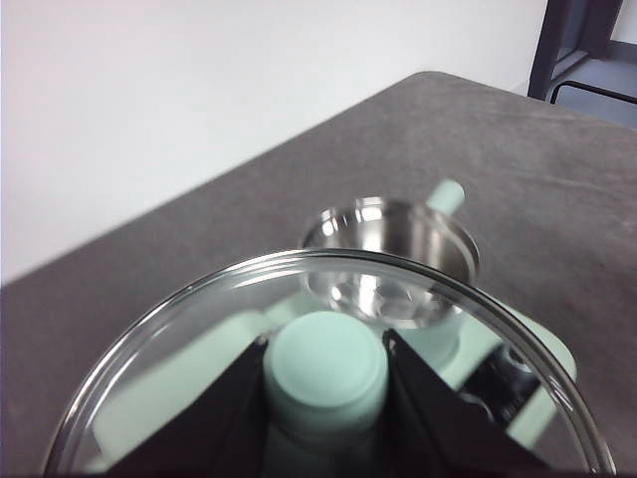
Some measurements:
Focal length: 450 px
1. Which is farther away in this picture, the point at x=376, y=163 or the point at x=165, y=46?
The point at x=376, y=163
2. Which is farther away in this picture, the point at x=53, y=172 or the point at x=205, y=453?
The point at x=53, y=172
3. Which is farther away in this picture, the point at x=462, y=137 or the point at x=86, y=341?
The point at x=462, y=137
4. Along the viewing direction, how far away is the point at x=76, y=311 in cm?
54.1 cm
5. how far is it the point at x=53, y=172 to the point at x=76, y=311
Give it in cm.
17.5 cm
